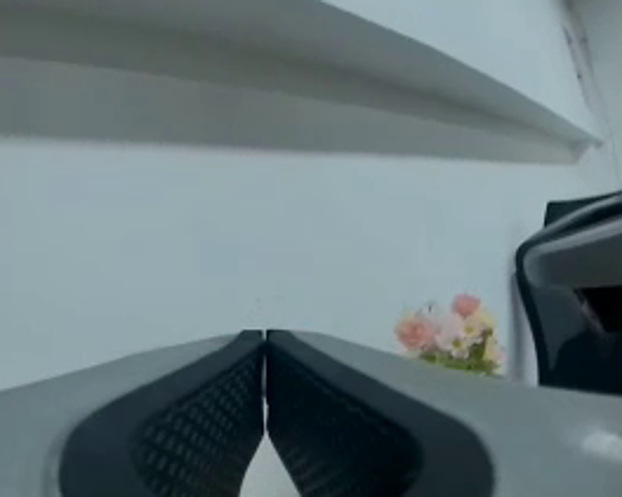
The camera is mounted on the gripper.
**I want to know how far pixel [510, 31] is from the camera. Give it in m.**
0.88 metres

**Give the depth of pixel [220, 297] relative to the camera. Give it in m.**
0.47 metres

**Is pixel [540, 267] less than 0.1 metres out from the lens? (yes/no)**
No

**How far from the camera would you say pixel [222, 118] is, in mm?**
467 millimetres

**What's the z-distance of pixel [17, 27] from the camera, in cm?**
28 centimetres

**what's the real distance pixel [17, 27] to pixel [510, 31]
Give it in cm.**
120 centimetres

